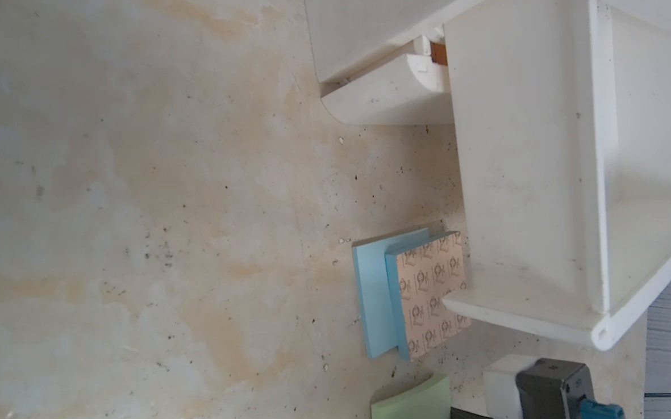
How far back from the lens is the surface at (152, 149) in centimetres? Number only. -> 18.9
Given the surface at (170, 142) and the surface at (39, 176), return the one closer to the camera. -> surface at (39, 176)
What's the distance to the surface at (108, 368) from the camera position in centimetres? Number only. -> 17.2
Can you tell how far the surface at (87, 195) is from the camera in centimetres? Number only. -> 17.1
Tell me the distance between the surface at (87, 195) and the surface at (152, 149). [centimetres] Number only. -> 3.5
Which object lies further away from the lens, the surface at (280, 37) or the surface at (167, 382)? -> surface at (280, 37)
